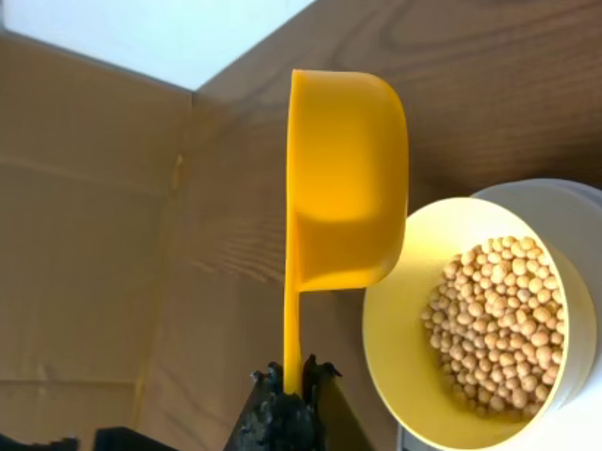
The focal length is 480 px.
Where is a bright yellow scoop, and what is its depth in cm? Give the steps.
Position in the image: (349, 144)
Edges: (287, 231), (403, 234)
Span in the image = √((403 − 287)² + (234 − 231)²) = 116 px
Real span ≈ 2.7 cm
Distance from the camera = focal length × real span / span in the image = 480 × 2.7 / 116 = 11.2 cm
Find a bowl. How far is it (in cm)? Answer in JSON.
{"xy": [453, 224], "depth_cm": 24.7}
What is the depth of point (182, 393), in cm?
74.5
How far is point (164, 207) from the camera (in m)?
0.954
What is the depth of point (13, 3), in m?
0.737
